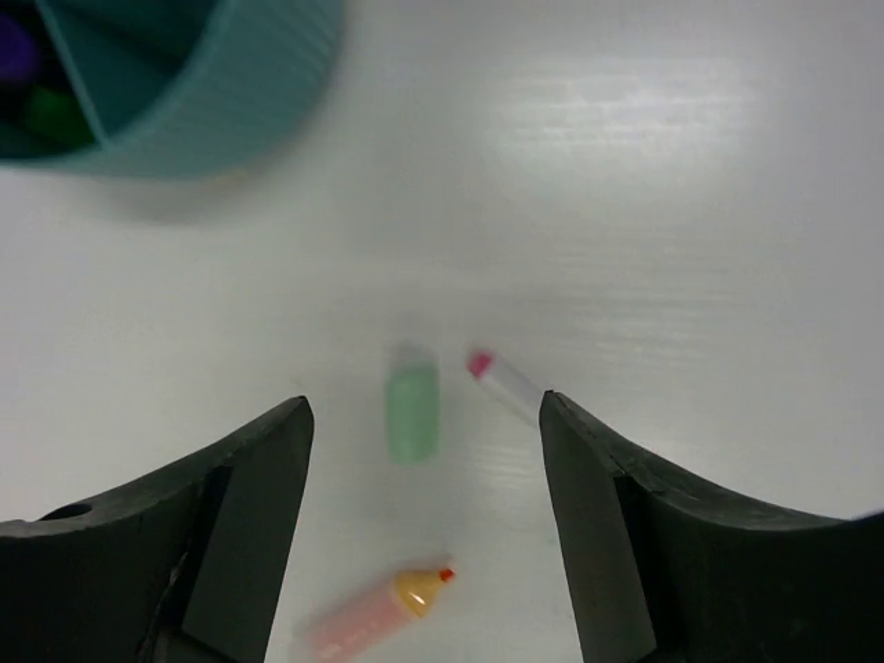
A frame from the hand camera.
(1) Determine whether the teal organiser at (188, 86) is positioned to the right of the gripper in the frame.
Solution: No
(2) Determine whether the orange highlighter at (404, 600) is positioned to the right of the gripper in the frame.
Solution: No
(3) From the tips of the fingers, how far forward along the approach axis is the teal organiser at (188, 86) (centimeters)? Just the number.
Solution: 7
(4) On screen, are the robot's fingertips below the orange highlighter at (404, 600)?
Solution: No
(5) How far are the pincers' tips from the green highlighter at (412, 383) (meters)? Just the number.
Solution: 0.10
